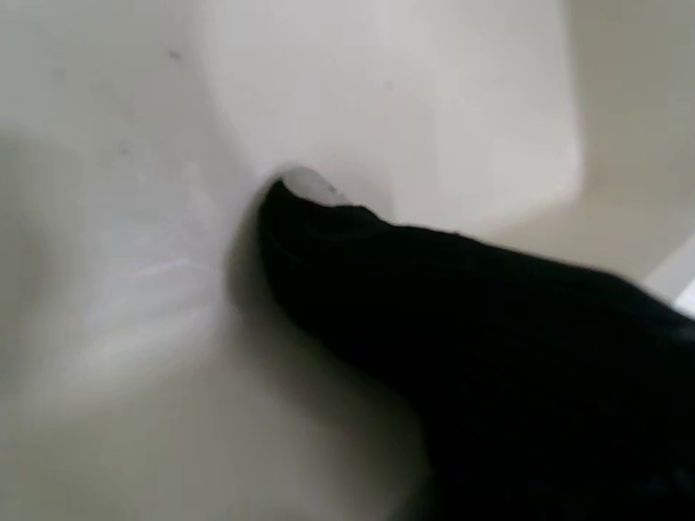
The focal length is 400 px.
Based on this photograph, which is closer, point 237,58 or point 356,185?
point 237,58

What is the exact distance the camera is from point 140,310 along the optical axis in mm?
110

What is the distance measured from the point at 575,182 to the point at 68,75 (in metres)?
0.213

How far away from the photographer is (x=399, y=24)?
5.56 inches

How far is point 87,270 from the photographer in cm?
10.4

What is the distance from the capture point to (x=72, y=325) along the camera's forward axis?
0.340ft

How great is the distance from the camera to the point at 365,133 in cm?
13.8

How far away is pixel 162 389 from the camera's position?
108 millimetres

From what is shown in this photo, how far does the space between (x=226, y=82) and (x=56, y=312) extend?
0.243 feet

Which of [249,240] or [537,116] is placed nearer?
[249,240]

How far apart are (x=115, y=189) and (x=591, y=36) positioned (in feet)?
0.690

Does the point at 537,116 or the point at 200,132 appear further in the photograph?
the point at 537,116

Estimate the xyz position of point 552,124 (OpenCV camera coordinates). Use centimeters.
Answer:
(10.1, -6.7, 18.7)

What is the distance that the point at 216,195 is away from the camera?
11.7 cm

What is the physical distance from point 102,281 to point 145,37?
0.206 feet

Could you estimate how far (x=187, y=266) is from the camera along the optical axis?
0.378 feet

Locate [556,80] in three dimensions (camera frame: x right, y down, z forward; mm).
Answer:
(102, -88, 184)

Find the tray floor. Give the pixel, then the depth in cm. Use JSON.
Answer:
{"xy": [107, 289], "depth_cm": 10.6}
